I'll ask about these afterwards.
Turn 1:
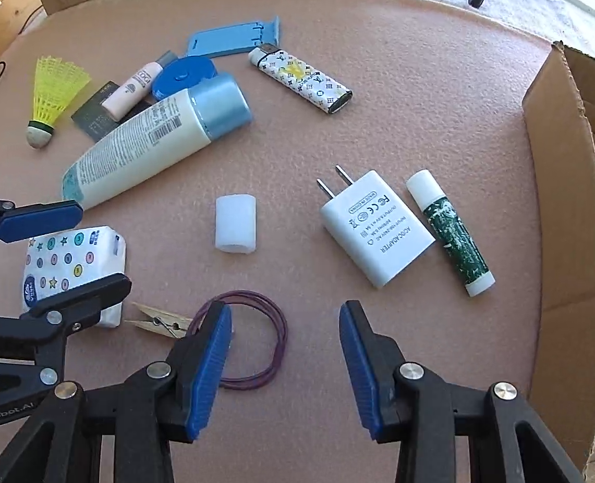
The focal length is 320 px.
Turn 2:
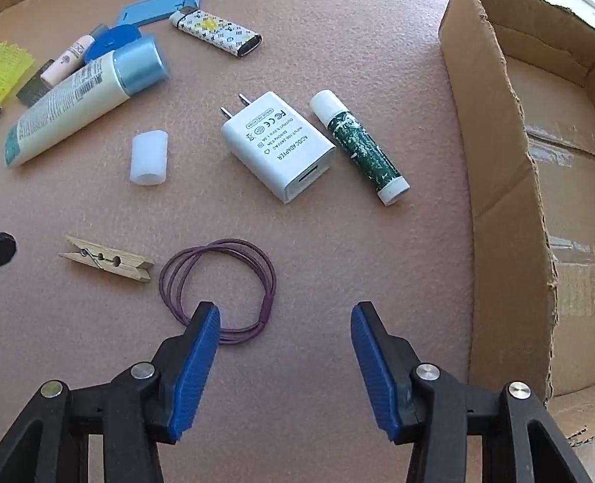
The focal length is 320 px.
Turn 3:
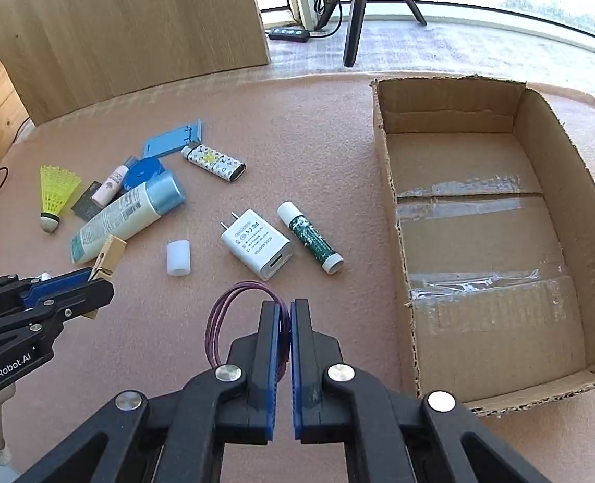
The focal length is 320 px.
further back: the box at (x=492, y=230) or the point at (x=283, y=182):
point at (x=283, y=182)
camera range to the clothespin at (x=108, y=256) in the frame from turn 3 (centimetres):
20
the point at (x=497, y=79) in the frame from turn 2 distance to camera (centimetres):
11
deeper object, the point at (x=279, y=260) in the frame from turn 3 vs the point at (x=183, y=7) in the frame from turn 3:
point at (x=183, y=7) in the frame from turn 3
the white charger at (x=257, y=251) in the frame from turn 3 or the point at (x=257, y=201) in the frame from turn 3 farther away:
point at (x=257, y=201) in the frame from turn 3
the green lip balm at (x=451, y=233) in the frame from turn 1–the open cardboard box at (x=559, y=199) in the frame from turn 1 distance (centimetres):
7
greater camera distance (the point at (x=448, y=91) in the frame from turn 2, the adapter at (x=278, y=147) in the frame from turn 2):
point at (x=448, y=91) in the frame from turn 2
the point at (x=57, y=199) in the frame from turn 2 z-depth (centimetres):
16
